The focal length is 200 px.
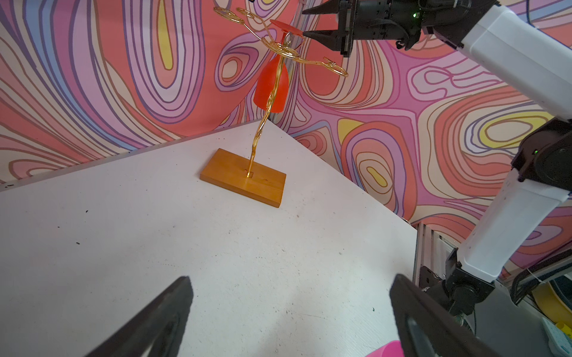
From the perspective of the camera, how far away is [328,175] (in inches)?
28.68

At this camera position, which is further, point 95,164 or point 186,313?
point 95,164

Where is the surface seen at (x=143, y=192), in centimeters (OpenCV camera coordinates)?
(-31.0, 3.5, 42.7)

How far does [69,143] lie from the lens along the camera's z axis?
16.20 inches

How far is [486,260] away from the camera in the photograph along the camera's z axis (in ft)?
1.187

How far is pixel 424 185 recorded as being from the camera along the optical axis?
67.6 cm

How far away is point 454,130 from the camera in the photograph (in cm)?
58.3

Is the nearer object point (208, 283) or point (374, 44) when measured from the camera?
point (208, 283)

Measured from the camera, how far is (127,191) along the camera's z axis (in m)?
0.417

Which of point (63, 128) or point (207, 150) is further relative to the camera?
point (207, 150)

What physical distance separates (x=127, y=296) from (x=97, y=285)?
0.149ft

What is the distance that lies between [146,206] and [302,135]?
2.079ft

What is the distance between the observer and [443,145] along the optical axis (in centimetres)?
61.0

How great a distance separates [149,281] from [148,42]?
44.7cm

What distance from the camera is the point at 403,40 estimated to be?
0.354 metres

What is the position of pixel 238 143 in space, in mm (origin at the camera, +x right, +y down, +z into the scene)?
(-167, -102, 674)

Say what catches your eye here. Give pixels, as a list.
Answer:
- wine glass [270, 89]

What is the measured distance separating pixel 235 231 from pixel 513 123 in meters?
0.738
